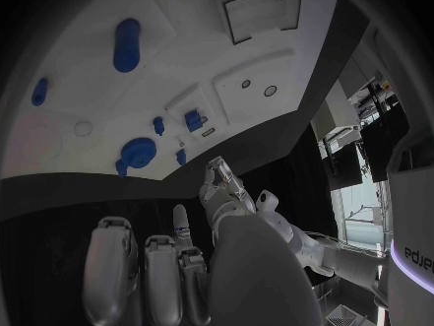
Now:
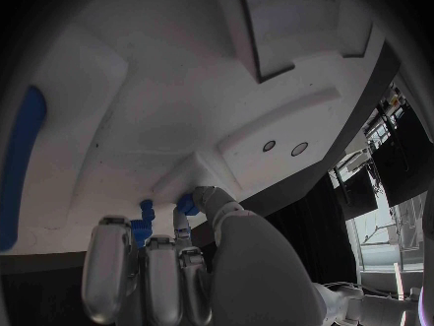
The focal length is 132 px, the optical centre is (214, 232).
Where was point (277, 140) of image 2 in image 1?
[251, 80]
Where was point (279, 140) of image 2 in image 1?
[252, 81]
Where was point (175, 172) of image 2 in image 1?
[183, 95]
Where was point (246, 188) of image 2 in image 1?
[232, 122]
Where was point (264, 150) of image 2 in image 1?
[242, 86]
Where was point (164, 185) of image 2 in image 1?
[175, 104]
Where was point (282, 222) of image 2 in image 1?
[269, 181]
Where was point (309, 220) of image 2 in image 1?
[295, 182]
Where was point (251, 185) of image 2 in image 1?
[235, 119]
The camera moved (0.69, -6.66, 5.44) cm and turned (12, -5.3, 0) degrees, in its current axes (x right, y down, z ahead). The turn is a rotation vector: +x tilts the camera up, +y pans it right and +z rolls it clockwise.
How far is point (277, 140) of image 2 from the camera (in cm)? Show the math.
Match in image 1: (251, 80)
Lens distortion: too large to triangulate
Depth by eye ≈ 9.6 cm
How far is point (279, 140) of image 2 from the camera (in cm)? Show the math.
Match in image 1: (252, 81)
Lens distortion: too large to triangulate
Depth by eye ≈ 9.8 cm
